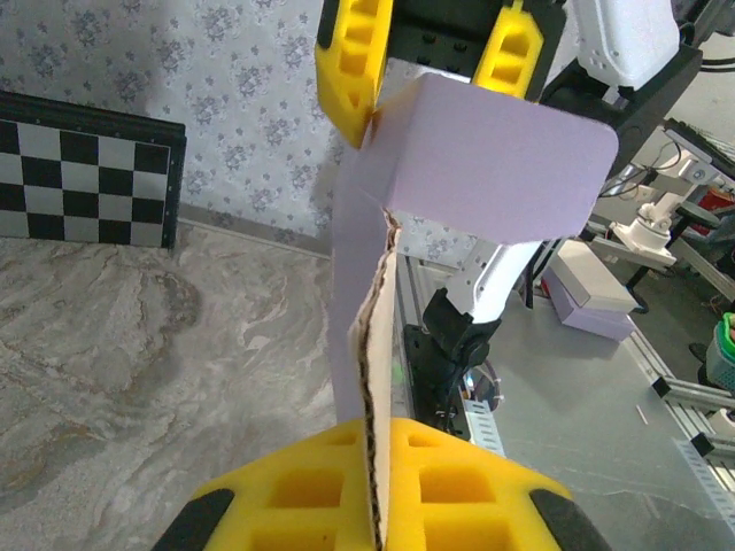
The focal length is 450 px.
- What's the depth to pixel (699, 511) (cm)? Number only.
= 61.4
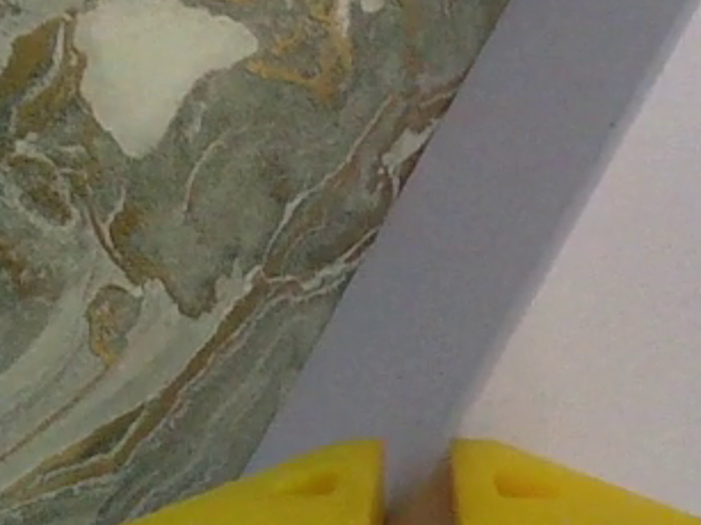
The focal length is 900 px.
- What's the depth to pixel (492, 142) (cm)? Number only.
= 11.2
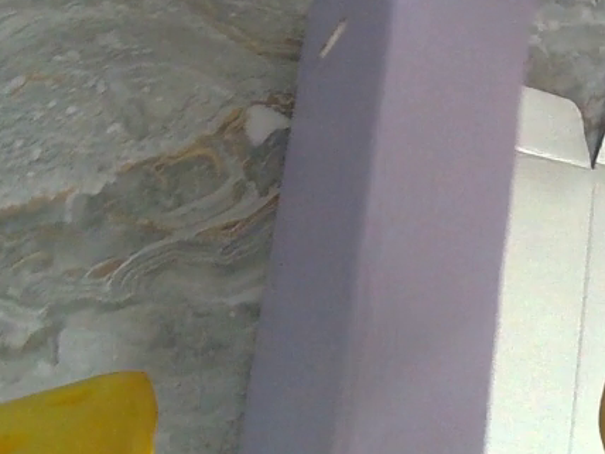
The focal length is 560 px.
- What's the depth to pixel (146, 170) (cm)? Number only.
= 25.3
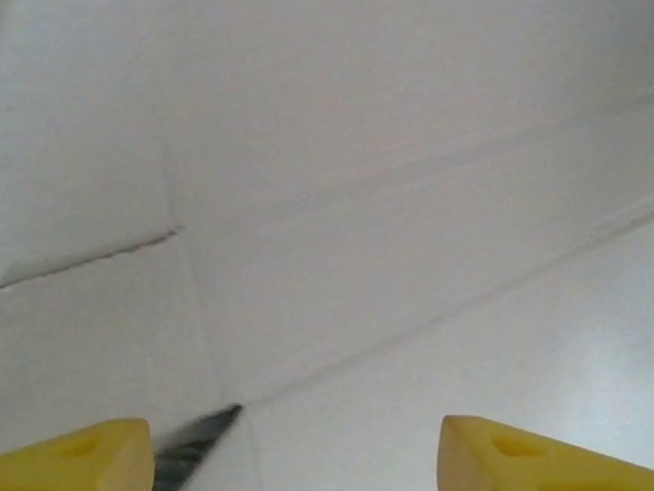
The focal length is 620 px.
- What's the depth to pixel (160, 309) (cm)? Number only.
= 11.8
